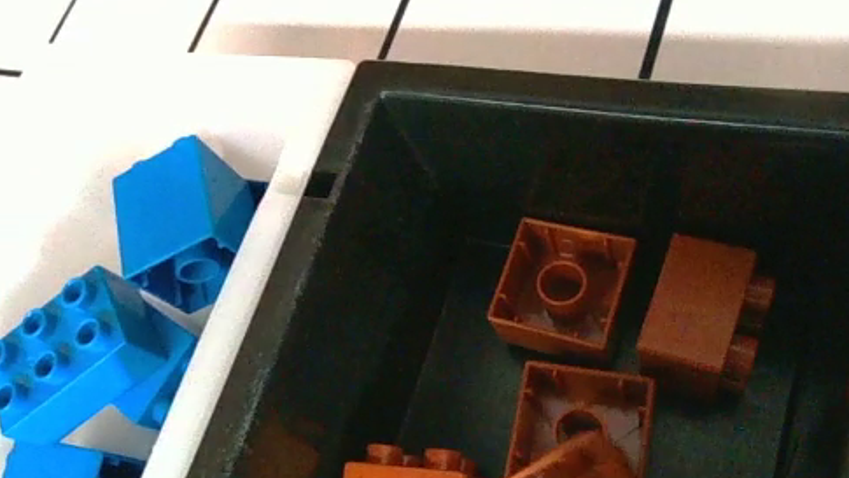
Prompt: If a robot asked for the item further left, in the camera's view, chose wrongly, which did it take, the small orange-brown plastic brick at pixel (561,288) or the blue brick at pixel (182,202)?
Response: The small orange-brown plastic brick.

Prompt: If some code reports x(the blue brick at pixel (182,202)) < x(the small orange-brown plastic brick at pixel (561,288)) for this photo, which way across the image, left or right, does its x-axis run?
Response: Right.

